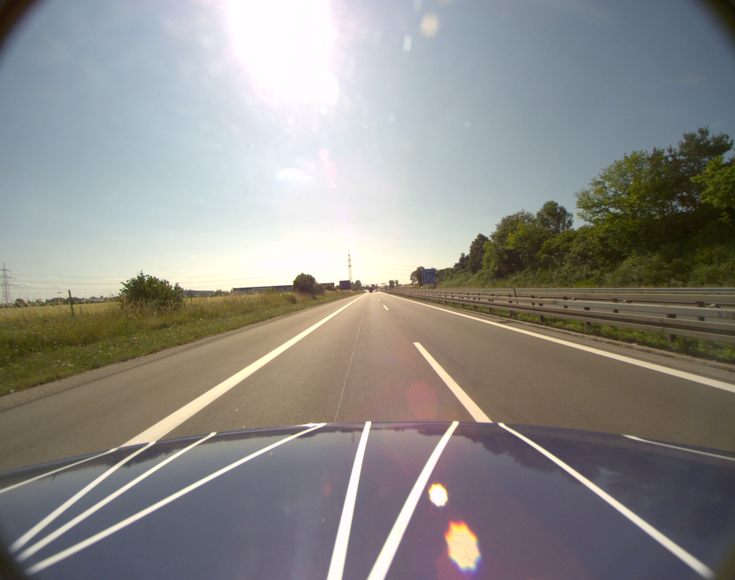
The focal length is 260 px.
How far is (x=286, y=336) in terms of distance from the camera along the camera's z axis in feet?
32.1

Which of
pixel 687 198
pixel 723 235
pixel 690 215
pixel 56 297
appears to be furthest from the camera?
pixel 687 198

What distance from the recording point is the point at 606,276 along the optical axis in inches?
1094

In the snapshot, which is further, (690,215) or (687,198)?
(687,198)

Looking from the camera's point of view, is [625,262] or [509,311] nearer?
[509,311]

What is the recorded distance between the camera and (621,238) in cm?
2962

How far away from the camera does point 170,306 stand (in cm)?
1300

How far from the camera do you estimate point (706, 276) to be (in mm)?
18378

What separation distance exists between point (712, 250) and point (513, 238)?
2439 centimetres

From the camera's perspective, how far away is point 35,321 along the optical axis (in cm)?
799

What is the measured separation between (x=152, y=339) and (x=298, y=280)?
29868 mm

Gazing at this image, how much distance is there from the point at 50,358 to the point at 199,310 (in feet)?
23.5

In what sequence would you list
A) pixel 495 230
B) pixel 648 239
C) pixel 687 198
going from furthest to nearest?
pixel 495 230
pixel 648 239
pixel 687 198

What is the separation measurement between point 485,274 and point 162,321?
5991cm

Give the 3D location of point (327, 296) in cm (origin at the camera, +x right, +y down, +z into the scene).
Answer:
(-803, 64, 5020)

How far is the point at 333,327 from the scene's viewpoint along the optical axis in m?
11.8

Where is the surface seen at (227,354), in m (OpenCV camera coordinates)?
(-3.90, 1.70, 7.13)

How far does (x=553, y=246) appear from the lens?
3566cm

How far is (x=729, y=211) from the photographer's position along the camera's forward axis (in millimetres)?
21041

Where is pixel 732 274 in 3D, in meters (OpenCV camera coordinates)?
(24.20, -1.20, 17.20)

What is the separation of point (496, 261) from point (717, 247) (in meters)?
30.5

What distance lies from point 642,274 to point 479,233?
4861 cm

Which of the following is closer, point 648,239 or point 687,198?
point 687,198
